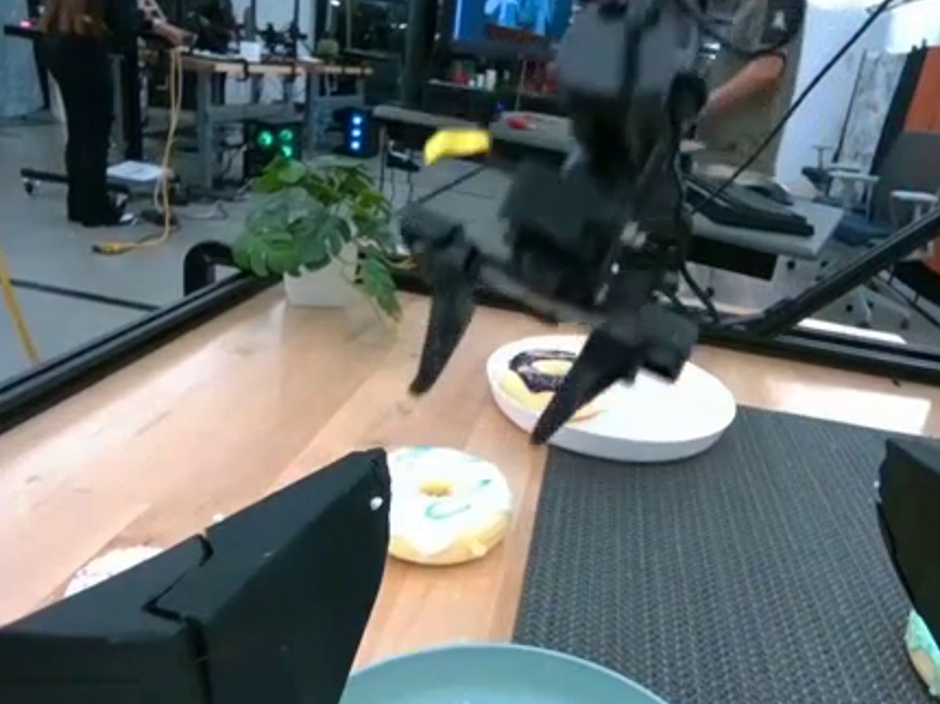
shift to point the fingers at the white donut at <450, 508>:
left: 71 millimeters, down: 156 millimeters
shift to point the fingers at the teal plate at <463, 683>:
left: 51 millimeters, down: 169 millimeters
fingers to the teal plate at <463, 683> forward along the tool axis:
119 millimeters
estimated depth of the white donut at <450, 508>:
373 millimeters
